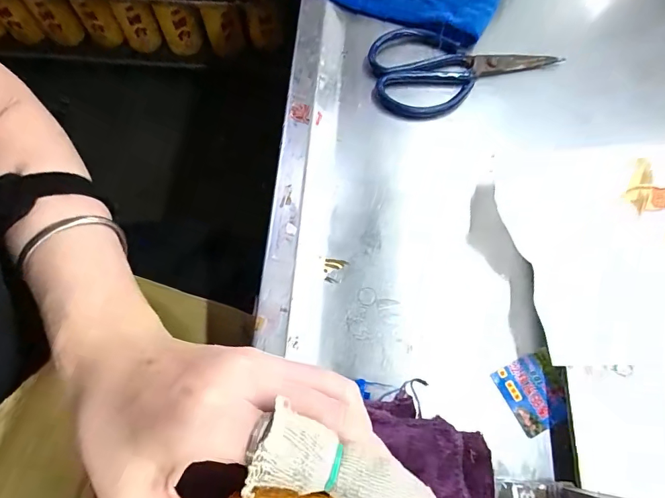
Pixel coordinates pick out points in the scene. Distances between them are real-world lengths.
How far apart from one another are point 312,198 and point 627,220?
240 millimetres

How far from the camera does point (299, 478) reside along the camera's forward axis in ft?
0.49

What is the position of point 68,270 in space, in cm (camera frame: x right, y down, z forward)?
(-14.4, 1.2, 23.3)

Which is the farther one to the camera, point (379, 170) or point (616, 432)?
point (379, 170)

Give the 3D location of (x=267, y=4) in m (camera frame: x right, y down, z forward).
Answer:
(-0.144, -0.537, 0.936)

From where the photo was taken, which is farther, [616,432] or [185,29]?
[185,29]

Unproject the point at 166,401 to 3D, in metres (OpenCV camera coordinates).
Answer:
(-0.066, 0.061, 0.170)

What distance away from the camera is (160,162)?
1385mm

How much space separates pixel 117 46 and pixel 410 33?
41.35 inches

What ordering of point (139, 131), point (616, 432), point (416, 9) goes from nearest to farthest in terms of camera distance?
point (616, 432)
point (416, 9)
point (139, 131)

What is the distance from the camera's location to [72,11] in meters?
1.06

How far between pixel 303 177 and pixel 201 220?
3.806 feet

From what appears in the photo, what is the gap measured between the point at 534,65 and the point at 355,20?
17.4 centimetres

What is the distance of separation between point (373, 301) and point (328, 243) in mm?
54

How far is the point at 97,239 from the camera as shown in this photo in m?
0.26

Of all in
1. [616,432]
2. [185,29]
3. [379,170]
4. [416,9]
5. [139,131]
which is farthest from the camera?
[139,131]

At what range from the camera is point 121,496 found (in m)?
0.17

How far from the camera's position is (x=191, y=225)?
1.43 m

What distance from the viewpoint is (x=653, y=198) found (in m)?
0.33

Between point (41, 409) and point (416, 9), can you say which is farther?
point (416, 9)

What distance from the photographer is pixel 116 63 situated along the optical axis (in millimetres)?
1192

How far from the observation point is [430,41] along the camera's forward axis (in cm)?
39.9

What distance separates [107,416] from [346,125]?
279 mm
